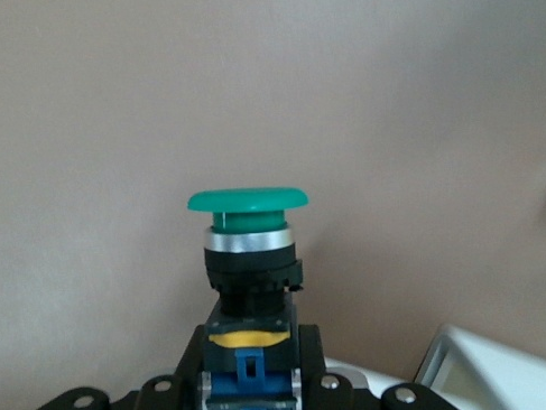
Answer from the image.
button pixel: (248,255)
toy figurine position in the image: Not in the image.
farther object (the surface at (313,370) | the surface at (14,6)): The surface at (14,6).
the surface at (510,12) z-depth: 0.288 m.
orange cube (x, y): No orange cube in this image.
